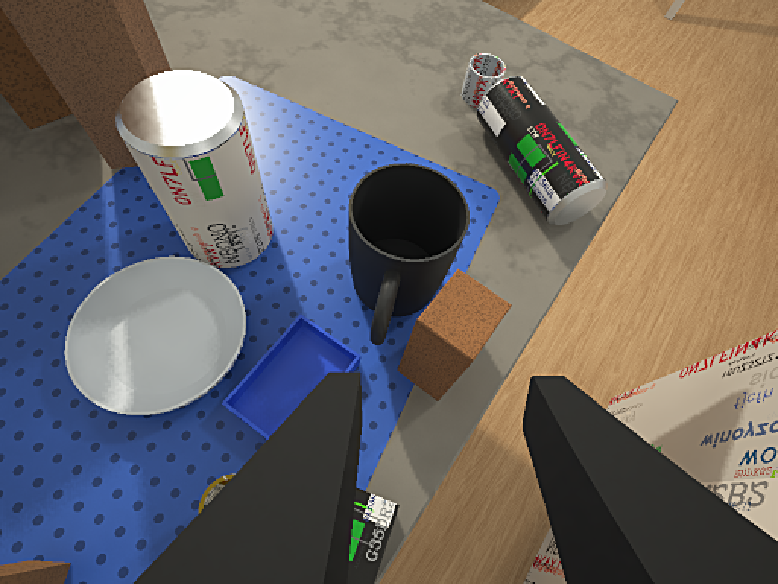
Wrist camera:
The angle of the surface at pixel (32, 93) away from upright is 0 deg.
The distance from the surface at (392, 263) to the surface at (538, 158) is 183 mm.
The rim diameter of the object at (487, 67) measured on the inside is 33 mm.
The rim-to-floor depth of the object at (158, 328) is 17 mm.
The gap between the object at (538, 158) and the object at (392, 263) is 100 mm.
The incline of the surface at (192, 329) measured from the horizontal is 0 deg.
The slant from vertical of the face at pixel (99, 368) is 57 deg.
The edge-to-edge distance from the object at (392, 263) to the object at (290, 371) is 15 mm.
